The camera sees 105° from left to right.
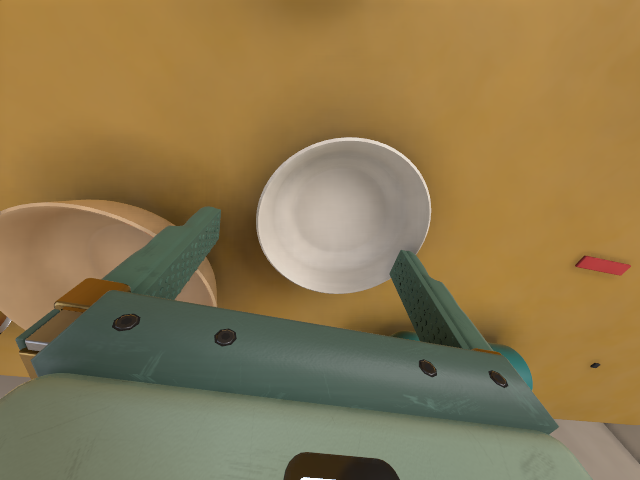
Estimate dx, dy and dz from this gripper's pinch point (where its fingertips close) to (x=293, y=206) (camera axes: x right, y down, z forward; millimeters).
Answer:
(-13, -25, 16)

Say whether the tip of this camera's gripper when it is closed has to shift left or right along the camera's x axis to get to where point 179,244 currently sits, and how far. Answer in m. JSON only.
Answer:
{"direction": "left", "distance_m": 0.053}

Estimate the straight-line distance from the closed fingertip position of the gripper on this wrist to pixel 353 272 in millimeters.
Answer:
51

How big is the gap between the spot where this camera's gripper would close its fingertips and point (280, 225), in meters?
0.03

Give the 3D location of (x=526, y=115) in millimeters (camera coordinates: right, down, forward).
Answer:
(127, -77, 151)

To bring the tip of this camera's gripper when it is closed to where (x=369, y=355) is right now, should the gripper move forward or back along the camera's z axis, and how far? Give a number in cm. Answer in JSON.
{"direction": "back", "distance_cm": 9.1}

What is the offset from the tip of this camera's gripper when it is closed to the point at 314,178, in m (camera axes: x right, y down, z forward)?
(0.002, -0.042, 0.006)

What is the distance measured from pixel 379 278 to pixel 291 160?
0.337ft

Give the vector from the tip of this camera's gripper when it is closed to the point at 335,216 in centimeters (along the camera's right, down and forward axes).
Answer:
(1.6, -1.9, 2.1)

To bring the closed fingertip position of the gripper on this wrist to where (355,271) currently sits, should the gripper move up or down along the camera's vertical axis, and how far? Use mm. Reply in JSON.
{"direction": "down", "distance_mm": 22}

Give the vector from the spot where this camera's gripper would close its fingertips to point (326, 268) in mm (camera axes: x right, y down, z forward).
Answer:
(10, 20, 36)

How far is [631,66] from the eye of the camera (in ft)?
0.46

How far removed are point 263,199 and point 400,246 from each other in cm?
9.9

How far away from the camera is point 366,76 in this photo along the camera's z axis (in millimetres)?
137

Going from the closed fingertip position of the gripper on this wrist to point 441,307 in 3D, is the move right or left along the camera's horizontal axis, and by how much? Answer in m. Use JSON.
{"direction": "right", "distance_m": 0.060}

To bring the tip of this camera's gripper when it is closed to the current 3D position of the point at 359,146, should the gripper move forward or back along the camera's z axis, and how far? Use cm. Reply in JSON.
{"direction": "back", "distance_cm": 2.0}

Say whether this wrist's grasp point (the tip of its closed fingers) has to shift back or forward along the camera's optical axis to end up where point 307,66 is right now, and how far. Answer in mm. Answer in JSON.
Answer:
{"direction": "back", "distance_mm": 19}

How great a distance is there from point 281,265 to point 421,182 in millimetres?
102

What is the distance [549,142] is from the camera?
0.16 meters

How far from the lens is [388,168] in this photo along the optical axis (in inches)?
5.94
